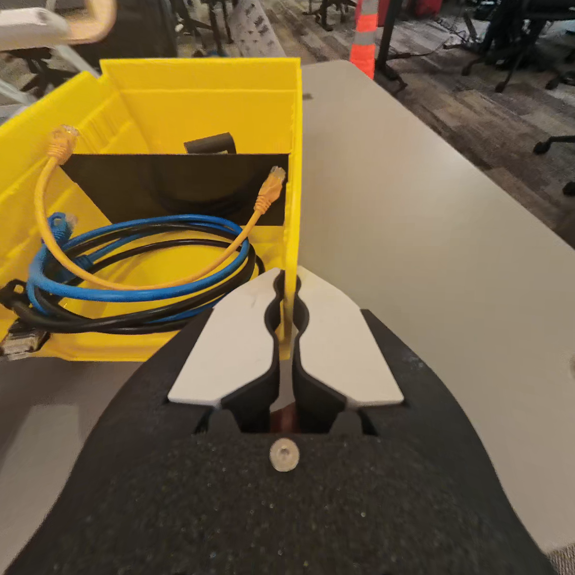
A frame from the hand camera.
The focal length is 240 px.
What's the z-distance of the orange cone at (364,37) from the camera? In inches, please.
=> 53 inches
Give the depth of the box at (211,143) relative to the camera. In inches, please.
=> 10 inches
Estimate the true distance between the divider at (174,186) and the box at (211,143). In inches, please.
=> 3 inches
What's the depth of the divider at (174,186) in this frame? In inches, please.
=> 8 inches
